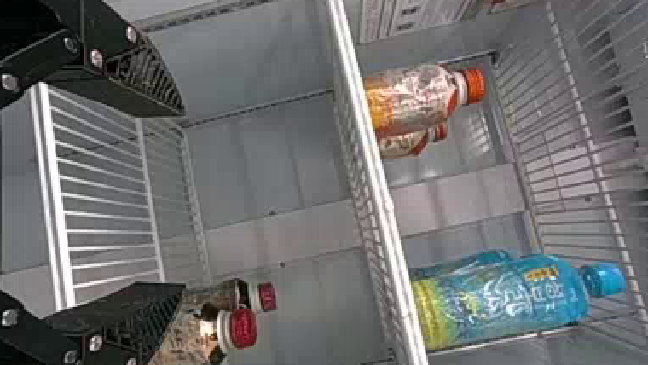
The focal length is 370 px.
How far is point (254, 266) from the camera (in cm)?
64.8
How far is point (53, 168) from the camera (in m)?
0.322
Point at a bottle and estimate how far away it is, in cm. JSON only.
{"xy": [524, 295], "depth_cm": 33.3}
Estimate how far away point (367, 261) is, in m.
0.639
